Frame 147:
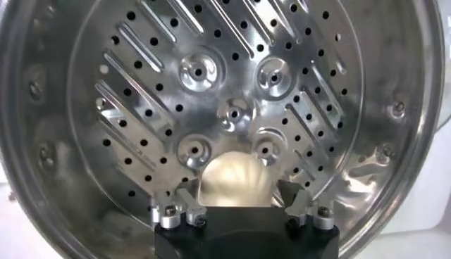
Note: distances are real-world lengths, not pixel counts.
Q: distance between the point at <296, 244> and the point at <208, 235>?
~5.2 cm.
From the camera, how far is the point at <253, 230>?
~14.4 cm.
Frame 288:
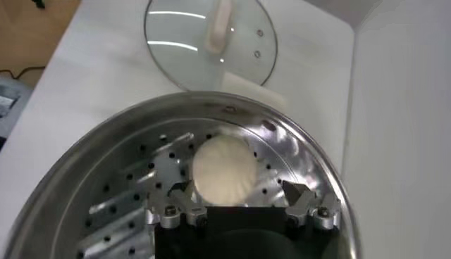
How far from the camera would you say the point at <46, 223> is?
~18.6 cm.
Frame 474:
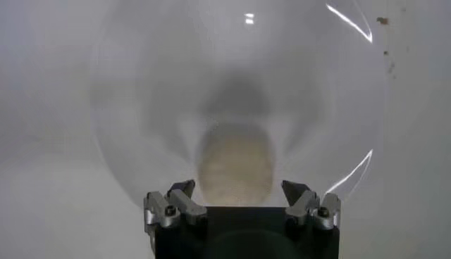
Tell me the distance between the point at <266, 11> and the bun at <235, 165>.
~17.6 cm.
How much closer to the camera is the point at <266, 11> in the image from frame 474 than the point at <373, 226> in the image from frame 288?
14.9 cm.
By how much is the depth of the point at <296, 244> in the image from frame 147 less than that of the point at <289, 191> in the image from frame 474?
7.0 cm.
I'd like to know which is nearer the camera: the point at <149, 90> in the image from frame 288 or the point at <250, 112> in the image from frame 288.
The point at <250, 112> in the image from frame 288.
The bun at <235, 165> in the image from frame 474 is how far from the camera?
~26.1 cm.
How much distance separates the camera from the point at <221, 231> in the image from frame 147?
~14.2 cm.
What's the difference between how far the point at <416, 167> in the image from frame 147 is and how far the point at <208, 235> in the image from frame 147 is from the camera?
~5.8 cm.
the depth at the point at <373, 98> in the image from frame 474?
~26.8 cm.
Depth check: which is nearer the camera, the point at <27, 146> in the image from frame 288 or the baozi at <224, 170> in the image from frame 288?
The baozi at <224, 170> in the image from frame 288.
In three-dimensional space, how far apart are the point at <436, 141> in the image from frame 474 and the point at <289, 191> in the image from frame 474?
~22.7 cm.
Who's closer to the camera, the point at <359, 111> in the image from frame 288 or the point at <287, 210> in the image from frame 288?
The point at <287, 210> in the image from frame 288.
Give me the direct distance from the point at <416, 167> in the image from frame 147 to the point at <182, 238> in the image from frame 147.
~20.1 cm.
